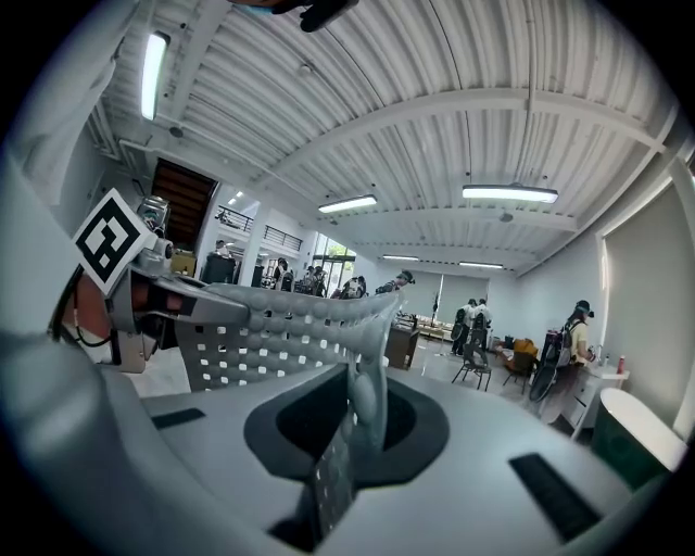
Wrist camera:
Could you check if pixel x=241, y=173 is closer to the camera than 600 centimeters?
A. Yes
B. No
A
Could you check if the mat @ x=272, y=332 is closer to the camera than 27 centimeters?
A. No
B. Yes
B
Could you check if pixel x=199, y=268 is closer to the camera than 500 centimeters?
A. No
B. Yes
B
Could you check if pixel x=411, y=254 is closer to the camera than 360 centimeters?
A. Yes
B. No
B
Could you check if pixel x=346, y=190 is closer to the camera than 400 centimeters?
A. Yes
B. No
A
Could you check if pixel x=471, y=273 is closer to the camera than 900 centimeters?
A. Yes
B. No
A
